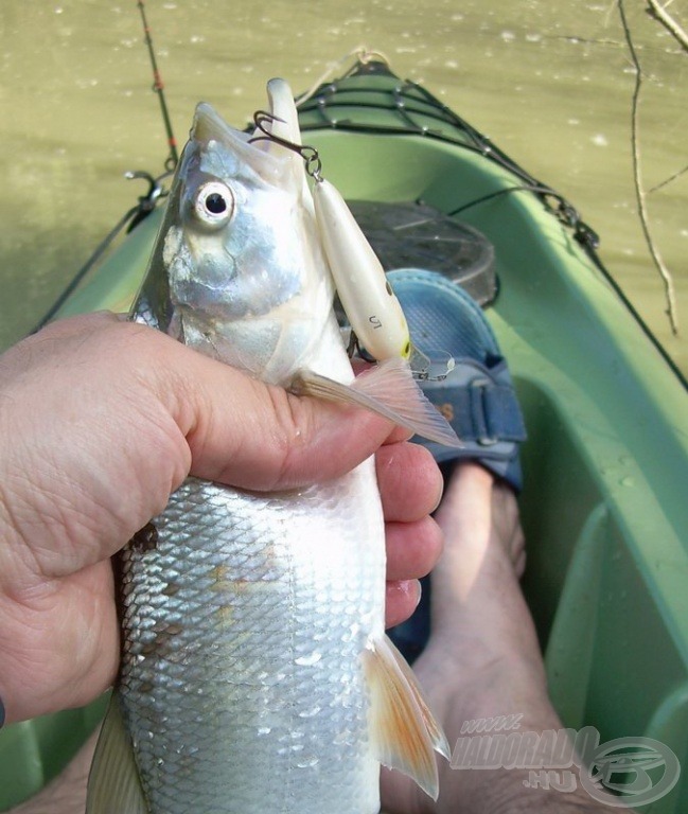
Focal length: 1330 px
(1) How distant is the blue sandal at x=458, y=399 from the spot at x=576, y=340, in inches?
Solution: 4.0 inches
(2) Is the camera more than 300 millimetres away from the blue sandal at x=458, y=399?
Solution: yes
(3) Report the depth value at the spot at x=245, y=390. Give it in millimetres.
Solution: 444 millimetres
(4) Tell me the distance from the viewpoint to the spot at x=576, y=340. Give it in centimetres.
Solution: 79.4 centimetres
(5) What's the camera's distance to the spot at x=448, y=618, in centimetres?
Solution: 67.6 centimetres
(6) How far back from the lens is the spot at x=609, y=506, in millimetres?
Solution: 650 millimetres
